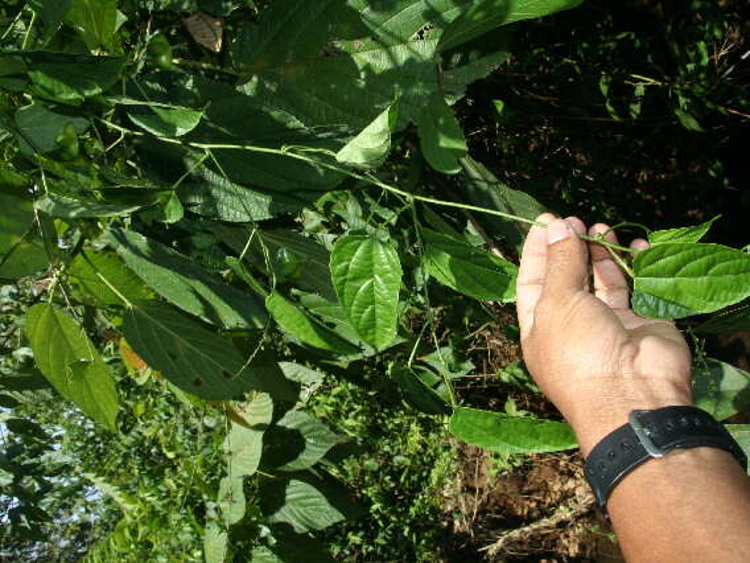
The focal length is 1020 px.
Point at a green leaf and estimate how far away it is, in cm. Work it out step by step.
Location: (188, 283)
Opposite edges: (111, 235), (263, 325)
Size in the image = √((263 - 111)² + (325 - 235)²) = 177 px
True size ≈ 10.2 cm
Distance = focal length · true size / size in the image = 1020 · 10.2 / 177 = 58.8 cm
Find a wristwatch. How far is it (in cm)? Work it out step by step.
Location: (654, 444)
Opposite edges: (586, 467), (718, 422)
Size in the image = √((718 - 586)² + (467 - 422)²) = 139 px
True size ≈ 6.9 cm
Distance = focal length · true size / size in the image = 1020 · 6.9 / 139 = 50.6 cm
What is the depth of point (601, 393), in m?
0.526
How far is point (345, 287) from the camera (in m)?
0.475
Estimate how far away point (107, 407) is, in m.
0.583
